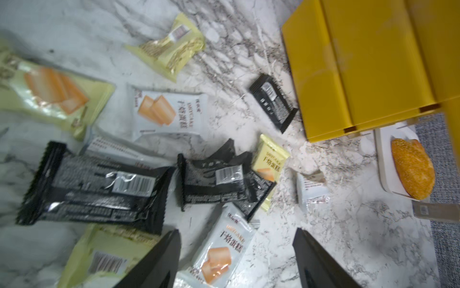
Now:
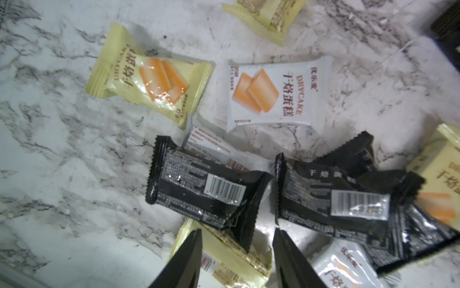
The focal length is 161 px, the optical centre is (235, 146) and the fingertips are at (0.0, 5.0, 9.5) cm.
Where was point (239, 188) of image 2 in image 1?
[149, 180]
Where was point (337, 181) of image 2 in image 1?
[218, 165]
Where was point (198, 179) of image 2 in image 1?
[106, 179]
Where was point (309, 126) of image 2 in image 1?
[198, 136]
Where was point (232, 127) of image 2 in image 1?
[138, 136]
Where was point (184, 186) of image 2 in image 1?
[87, 189]
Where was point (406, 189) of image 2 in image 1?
[247, 160]
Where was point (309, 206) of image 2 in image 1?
[204, 183]
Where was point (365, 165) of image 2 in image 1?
[232, 155]
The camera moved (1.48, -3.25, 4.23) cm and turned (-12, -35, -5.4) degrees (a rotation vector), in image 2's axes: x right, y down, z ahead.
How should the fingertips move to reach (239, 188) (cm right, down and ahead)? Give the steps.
In image 1: (149, 180)
Lens distortion: small
Corrected for the turn = (149, 180) rotated by (12, 35, 5.4) degrees = (254, 140)
Disparity in y = 140 − 188 = -48 px
Pixels from centre = 140 − 146 = -6 px
Depth = (focal length × move down − pixels from centre × move ahead) / disparity = (161 × (-3.25) − (-6) × 4.23) / (-48) = (-523.25 − (-25.38)) / (-48) = -497.87 / (-48) = 10.4 cm
Right of the camera ≈ 0.3 cm
Down from the camera ≈ 2.5 cm
Offset = (right, down, depth) − fingertips = (0.3, 2.5, 10.4) − (0.0, 5.0, 9.5) = (0.3, -2.5, 0.9) cm
Would the fingertips close on that exact spot? no
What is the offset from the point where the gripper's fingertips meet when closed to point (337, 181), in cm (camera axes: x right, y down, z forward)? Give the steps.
In image 1: (218, 165)
Lens distortion: small
Corrected for the turn = (218, 165) rotated by (12, 35, 5.4) degrees = (324, 134)
Disparity in y = 134 − 181 = -47 px
Pixels from centre = 134 − 146 = -12 px
Depth = (focal length × move down − pixels from centre × move ahead) / disparity = (161 × (-3.25) − (-12) × 4.23) / (-47) = (-523.25 − (-50.76)) / (-47) = -472.49 / (-47) = 10.1 cm
Right of the camera ≈ 6.4 cm
Down from the camera ≈ 2.0 cm
Offset = (right, down, depth) − fingertips = (6.4, 2.0, 10.1) − (0.0, 5.0, 9.5) = (6.4, -3.0, 0.6) cm
Would the fingertips close on that exact spot? no
